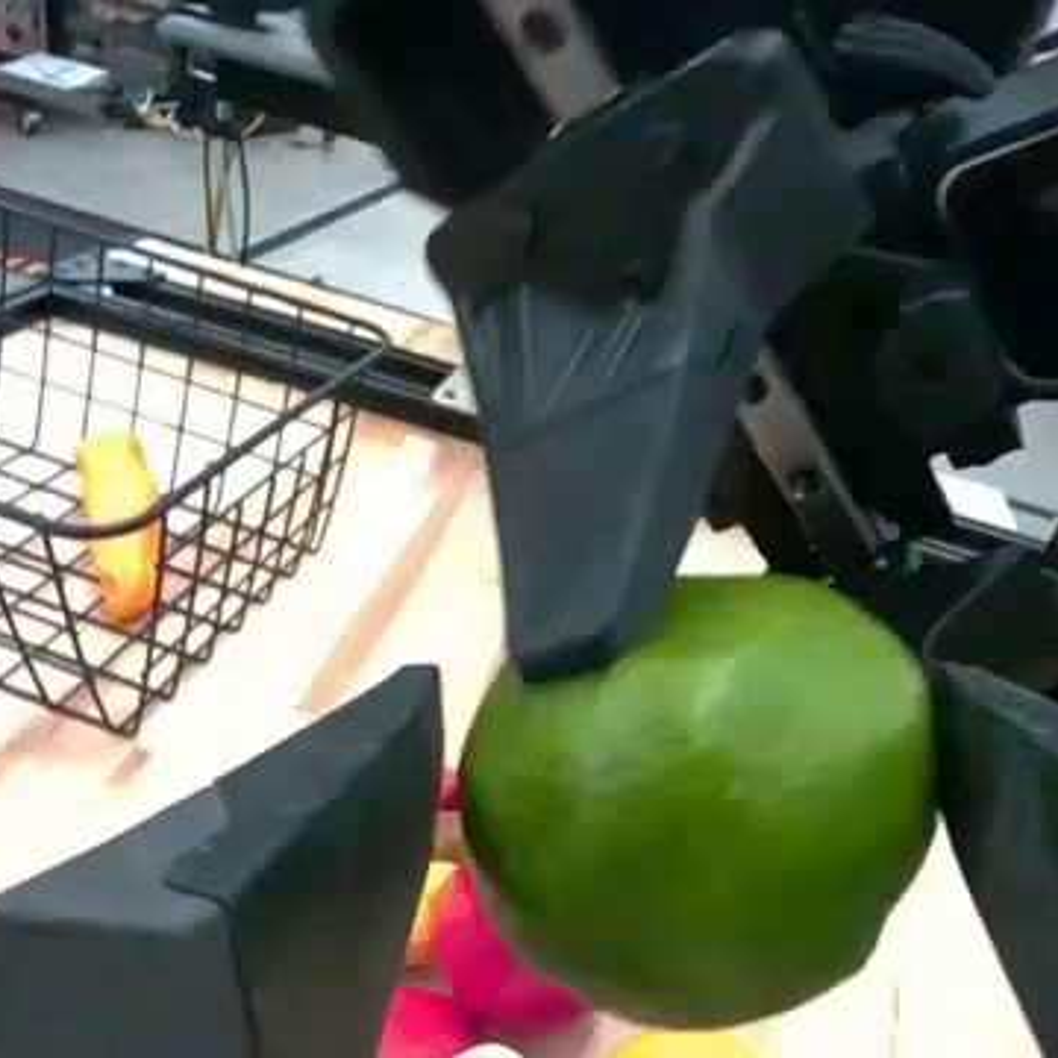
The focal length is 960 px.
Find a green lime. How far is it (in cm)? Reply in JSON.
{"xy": [700, 780], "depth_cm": 8.0}
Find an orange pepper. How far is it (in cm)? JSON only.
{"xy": [113, 468], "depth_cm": 47.4}
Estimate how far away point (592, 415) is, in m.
0.105
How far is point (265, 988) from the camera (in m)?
0.064
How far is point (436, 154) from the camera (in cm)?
14.0
